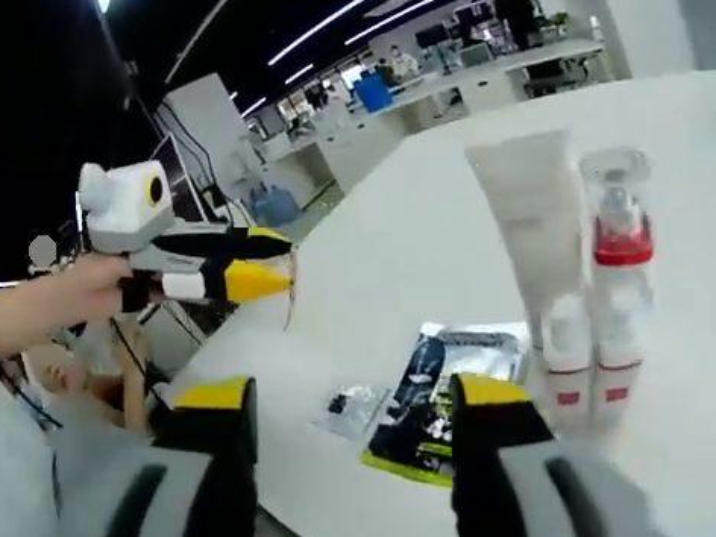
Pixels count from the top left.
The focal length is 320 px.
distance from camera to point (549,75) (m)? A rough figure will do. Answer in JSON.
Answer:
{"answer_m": 2.2}
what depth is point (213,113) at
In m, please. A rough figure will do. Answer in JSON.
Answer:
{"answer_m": 3.7}
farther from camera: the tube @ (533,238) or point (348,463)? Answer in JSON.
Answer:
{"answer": "point (348,463)"}
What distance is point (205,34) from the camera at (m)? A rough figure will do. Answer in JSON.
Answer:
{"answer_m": 2.9}
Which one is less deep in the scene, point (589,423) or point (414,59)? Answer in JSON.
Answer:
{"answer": "point (589,423)"}
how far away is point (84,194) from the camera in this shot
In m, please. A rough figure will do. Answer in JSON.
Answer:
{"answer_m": 0.2}
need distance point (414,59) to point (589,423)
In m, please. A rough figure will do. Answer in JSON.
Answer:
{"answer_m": 5.3}
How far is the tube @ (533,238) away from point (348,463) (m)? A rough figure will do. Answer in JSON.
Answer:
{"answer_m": 0.2}
